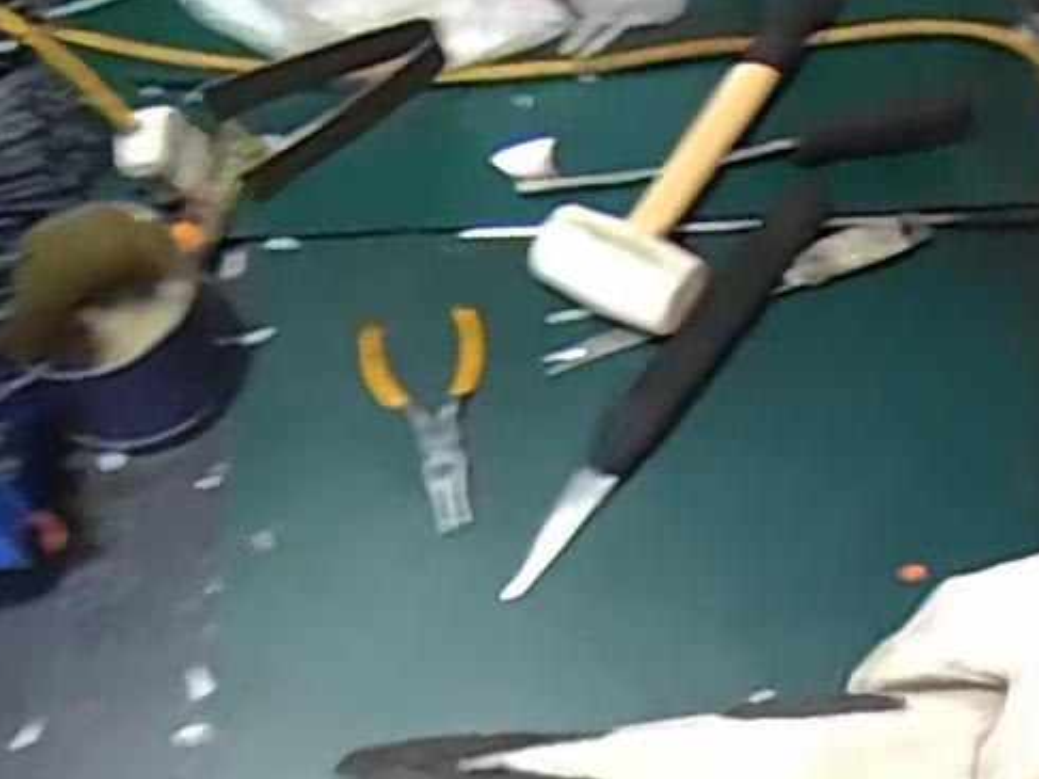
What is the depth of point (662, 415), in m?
0.684
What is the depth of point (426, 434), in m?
0.683
